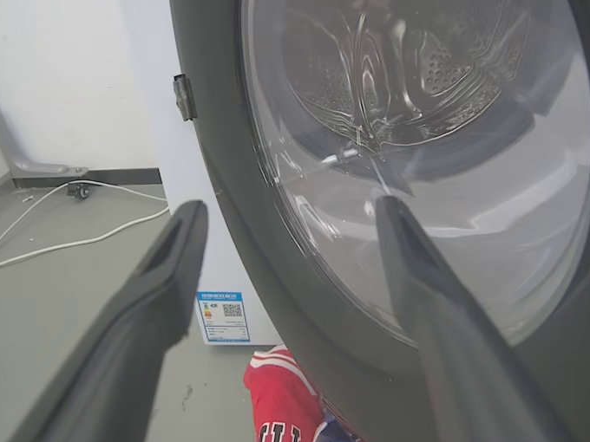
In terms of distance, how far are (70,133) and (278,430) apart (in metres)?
1.04

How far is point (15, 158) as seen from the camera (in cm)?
118.5

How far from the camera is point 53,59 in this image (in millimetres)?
1041

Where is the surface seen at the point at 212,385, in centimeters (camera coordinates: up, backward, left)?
(-25.3, -68.2, 12.8)

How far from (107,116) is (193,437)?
2.790 ft

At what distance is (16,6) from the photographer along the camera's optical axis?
0.97 metres

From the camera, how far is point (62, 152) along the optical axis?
1196 mm

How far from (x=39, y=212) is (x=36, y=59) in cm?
40.2

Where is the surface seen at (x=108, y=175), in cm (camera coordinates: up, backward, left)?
(13.3, -123.0, 53.8)

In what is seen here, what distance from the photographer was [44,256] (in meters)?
0.99

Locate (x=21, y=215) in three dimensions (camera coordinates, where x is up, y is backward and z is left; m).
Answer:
(0.016, -1.153, 0.736)

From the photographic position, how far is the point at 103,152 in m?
1.19

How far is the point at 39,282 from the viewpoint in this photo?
36.16 inches

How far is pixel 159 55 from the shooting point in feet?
1.41

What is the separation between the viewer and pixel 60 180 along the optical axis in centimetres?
120.8

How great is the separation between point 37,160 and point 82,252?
0.41 m
